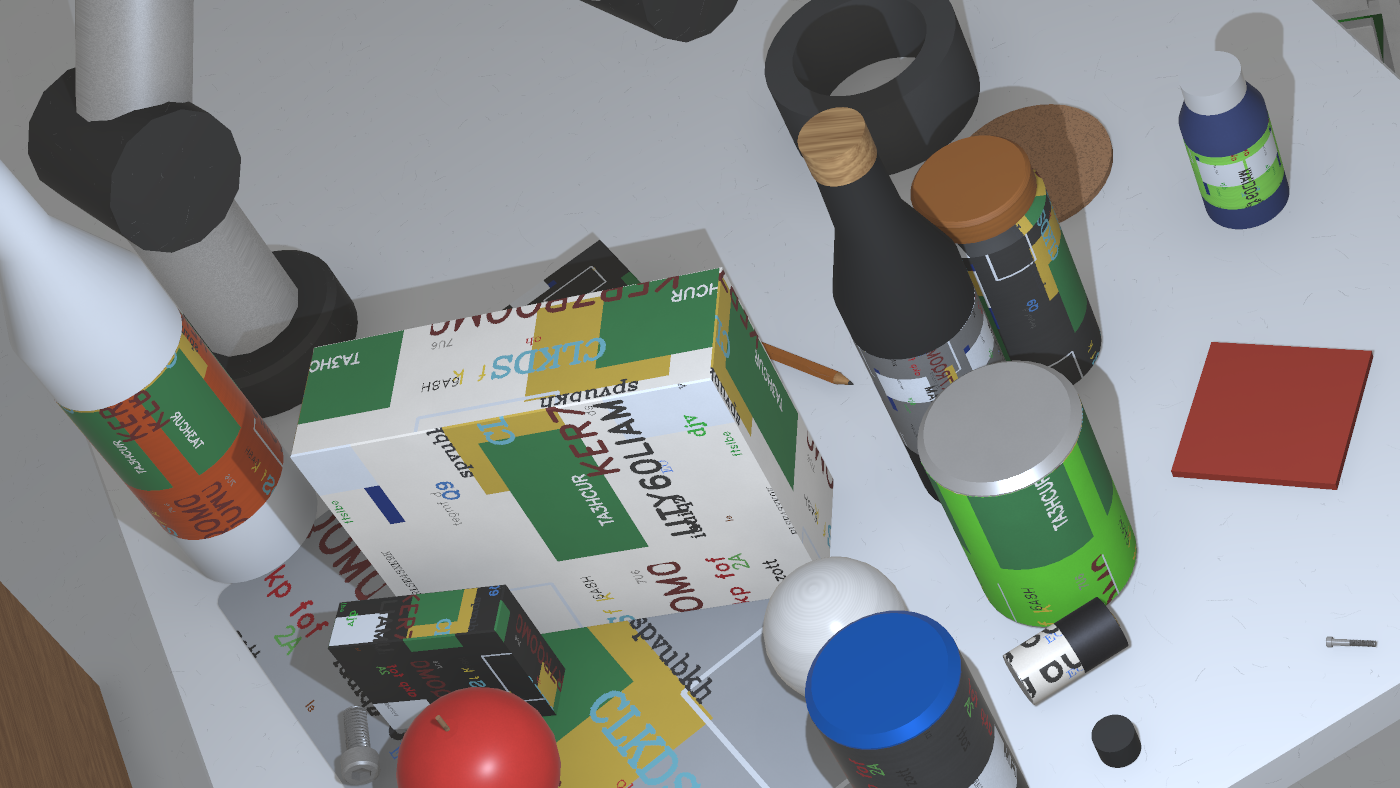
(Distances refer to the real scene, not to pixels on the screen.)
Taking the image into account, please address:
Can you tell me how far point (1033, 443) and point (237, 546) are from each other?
1.523 ft

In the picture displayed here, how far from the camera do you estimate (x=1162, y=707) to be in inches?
45.90

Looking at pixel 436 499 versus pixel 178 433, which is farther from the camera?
pixel 178 433

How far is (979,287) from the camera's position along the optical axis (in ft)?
4.05

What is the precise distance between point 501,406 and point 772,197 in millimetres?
318

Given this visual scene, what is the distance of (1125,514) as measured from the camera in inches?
47.52

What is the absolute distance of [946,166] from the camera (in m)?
1.23

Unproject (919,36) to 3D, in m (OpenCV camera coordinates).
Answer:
(0.121, -0.197, 1.469)

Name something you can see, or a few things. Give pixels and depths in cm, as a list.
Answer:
- battery [1065,650]: 117.4 cm
- bolt [358,749]: 128.8 cm

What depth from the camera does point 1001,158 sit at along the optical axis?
122.4cm

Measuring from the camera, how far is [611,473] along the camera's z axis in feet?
3.98

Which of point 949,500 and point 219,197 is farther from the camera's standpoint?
point 219,197

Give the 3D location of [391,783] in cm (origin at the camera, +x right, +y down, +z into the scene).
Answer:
(-15.0, 18.9, 129.1)

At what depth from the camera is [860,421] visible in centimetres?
133.3

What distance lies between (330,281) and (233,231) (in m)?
0.08

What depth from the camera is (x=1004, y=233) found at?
3.989 feet

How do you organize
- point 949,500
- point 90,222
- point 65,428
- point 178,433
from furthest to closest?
1. point 65,428
2. point 90,222
3. point 178,433
4. point 949,500

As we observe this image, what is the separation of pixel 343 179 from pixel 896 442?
0.45 meters
